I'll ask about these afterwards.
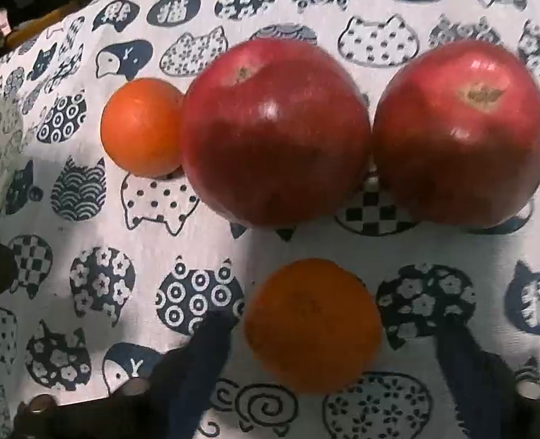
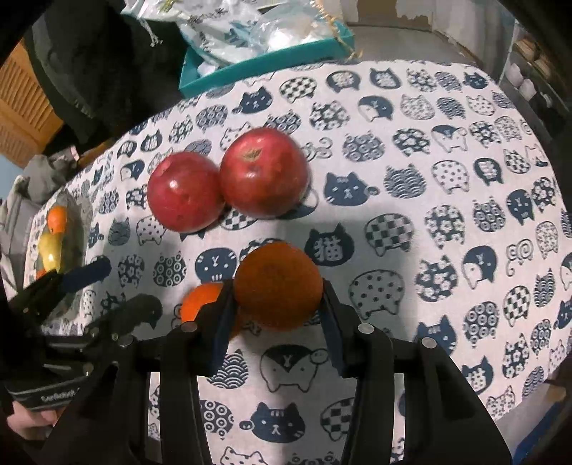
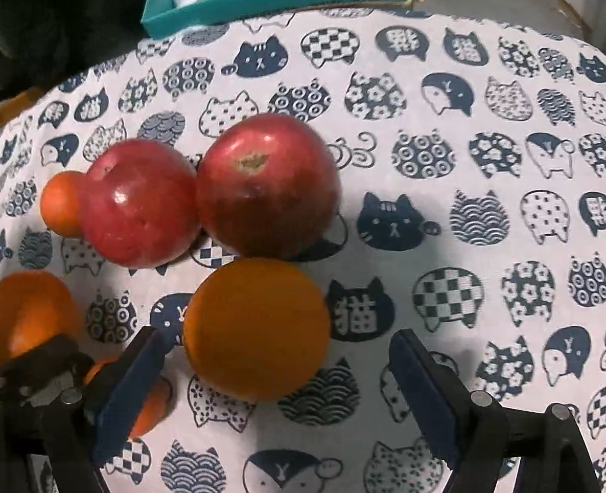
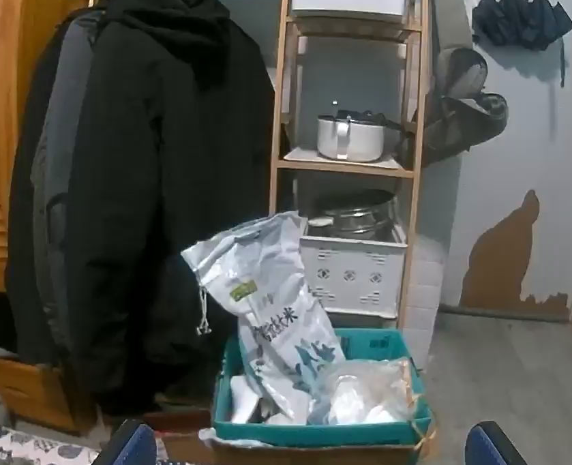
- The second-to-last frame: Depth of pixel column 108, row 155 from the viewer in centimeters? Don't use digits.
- Thirteen centimetres.
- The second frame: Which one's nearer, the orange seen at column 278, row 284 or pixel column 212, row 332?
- Pixel column 212, row 332.
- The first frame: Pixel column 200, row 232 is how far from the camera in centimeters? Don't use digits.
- Sixteen centimetres.
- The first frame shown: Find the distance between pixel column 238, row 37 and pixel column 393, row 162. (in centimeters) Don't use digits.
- Thirteen centimetres.
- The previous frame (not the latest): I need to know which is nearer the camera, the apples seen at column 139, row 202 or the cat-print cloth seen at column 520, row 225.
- The apples.
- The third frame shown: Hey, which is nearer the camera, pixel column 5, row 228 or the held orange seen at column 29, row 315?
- The held orange seen at column 29, row 315.
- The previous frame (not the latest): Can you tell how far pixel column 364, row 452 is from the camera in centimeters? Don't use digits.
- Thirteen centimetres.
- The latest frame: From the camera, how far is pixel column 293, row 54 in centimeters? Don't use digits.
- One hundred seven centimetres.
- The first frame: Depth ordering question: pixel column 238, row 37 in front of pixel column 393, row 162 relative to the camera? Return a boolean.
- False
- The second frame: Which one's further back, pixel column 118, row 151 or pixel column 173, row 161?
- Pixel column 118, row 151.
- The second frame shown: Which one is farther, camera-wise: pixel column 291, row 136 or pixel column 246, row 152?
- Pixel column 291, row 136.
